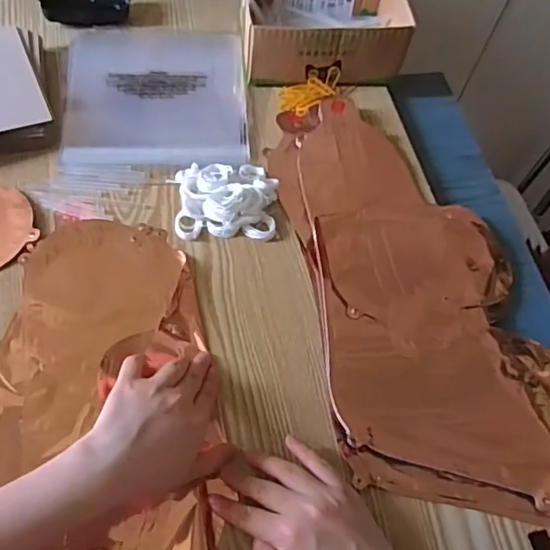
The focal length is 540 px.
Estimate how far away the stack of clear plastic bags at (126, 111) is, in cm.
61.8
